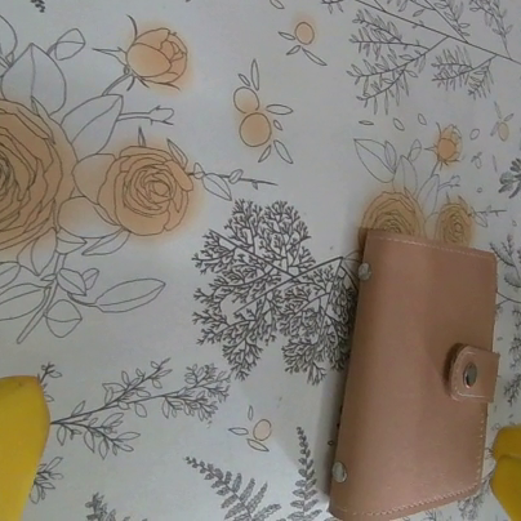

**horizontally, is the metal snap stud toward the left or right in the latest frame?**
right

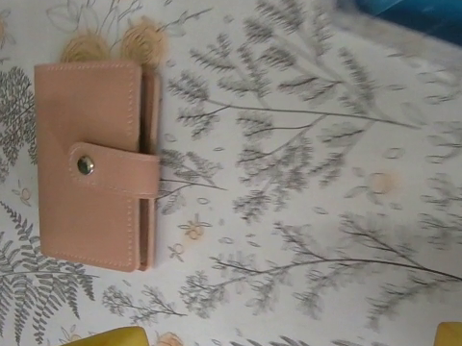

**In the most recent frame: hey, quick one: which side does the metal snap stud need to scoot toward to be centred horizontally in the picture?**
right

